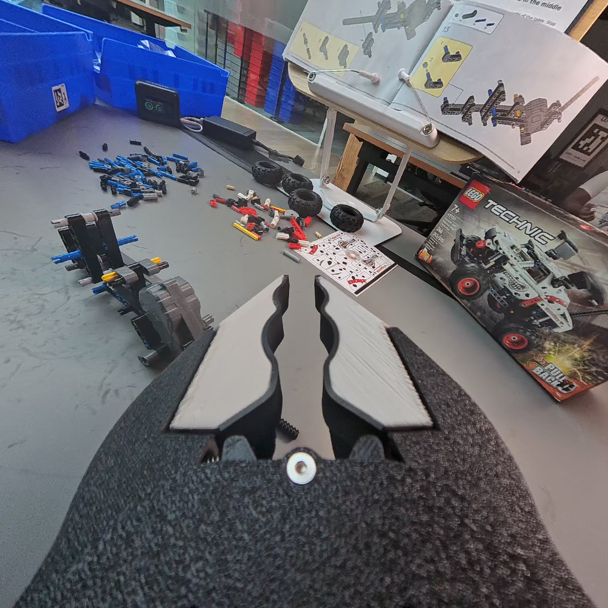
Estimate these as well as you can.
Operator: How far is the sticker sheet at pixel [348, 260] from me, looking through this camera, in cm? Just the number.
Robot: 36.4
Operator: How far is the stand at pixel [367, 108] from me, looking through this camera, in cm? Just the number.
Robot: 34.1
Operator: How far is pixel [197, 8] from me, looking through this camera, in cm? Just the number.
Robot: 408.5
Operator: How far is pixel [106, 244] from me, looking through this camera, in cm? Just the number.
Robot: 19.2
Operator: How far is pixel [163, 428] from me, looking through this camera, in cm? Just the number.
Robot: 6.3
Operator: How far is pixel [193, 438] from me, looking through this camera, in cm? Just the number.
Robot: 6.1
